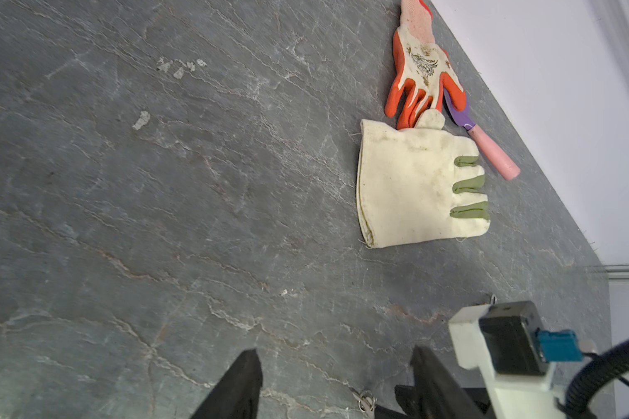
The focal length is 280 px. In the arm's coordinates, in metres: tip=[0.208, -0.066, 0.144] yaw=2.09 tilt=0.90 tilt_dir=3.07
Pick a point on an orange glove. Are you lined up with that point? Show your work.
Orange glove: at (426, 74)
Where the gripper would land if lowered straight down: (219, 323)
Gap right in the image ≈ 0.240 m
Gap up in the image ≈ 0.283 m
Image right, in the arm's axes = (cos(yaw), sin(yaw)) = (cos(2.09), sin(2.09)) = (-0.496, 0.868)
Image up, in the arm's axes = (-sin(yaw), cos(yaw)) = (-0.868, -0.496)
Move = gap right × image right + gap up × image up = 0.240 × (-0.496, 0.868) + 0.283 × (-0.868, -0.496) = (-0.365, 0.068) m
Goal = tip + move = (0.208, -0.066) + (-0.365, 0.068) = (-0.157, 0.002) m
Distance to move = √((-0.365)² + 0.068²) = 0.371 m
Lined up (within 0.02 m)? 0.371 ≥ 0.02, so no
